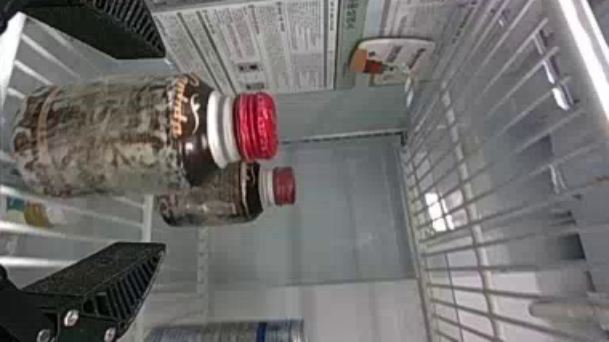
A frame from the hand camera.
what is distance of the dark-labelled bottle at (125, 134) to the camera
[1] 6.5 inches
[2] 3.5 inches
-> [1]
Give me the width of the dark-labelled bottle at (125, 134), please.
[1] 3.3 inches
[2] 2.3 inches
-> [2]
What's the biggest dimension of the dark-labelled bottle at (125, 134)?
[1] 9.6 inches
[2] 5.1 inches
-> [2]
